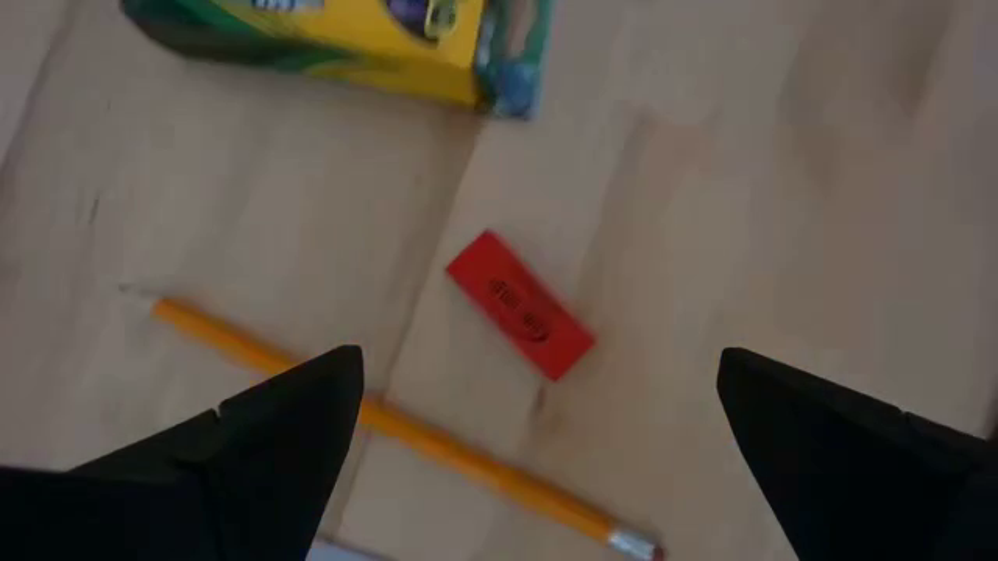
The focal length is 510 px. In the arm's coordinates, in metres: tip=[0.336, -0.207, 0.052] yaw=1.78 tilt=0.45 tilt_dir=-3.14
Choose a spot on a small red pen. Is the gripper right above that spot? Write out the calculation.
Small red pen: at (520, 326)
Going straight down, the gripper lands at: (520, 360)
Offset right in the image: about -0.001 m
Offset up in the image: about 0.010 m
Image right, in the arm's axes = (cos(yaw), sin(yaw)) = (cos(1.78), sin(1.78)) = (-0.208, 0.978)
Image up, in the arm's axes = (-sin(yaw), cos(yaw)) = (-0.978, -0.208)
Move = offset right * image right + offset up * image up = -0.001 * (-0.208, 0.978) + 0.010 * (-0.978, -0.208) = (-0.010, -0.003) m
New position = tip + move = (0.336, -0.207) + (-0.010, -0.003) = (0.326, -0.210) m
Length of the move = sqrt((-0.010)^2 + (-0.003)^2) = 0.010 m
Lined up (within 0.02 m)? 0.010 < 0.02, so yes
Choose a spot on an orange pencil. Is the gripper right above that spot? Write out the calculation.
Orange pencil: at (390, 424)
Going straight down, the gripper lands at: (520, 360)
Offset right in the image: about -0.040 m
Offset up in the image: about -0.019 m
Image right, in the arm's axes = (cos(yaw), sin(yaw)) = (cos(1.78), sin(1.78)) = (-0.208, 0.978)
Image up, in the arm's axes = (-sin(yaw), cos(yaw)) = (-0.978, -0.208)
Move = offset right * image right + offset up * image up = -0.040 * (-0.208, 0.978) + (-0.019) * (-0.978, -0.208) = (0.027, -0.035) m
New position = tip + move = (0.336, -0.207) + (0.027, -0.035) = (0.363, -0.242) m
Length of the move = sqrt(0.027^2 + (-0.035)^2) = 0.044 m
Lined up (within 0.02 m)? 0.044 >= 0.02, so no
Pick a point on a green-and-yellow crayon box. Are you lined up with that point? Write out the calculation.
Green-and-yellow crayon box: at (337, 36)
Going straight down, the gripper lands at: (520, 360)
Offset right in the image: about -0.052 m
Offset up in the image: about 0.090 m
Image right, in the arm's axes = (cos(yaw), sin(yaw)) = (cos(1.78), sin(1.78)) = (-0.208, 0.978)
Image up, in the arm's axes = (-sin(yaw), cos(yaw)) = (-0.978, -0.208)
Move = offset right * image right + offset up * image up = -0.052 * (-0.208, 0.978) + 0.090 * (-0.978, -0.208) = (-0.077, -0.070) m
New position = tip + move = (0.336, -0.207) + (-0.077, -0.070) = (0.259, -0.277) m
Length of the move = sqrt((-0.077)^2 + (-0.070)^2) = 0.104 m
Lined up (within 0.02 m)? 0.104 >= 0.02, so no
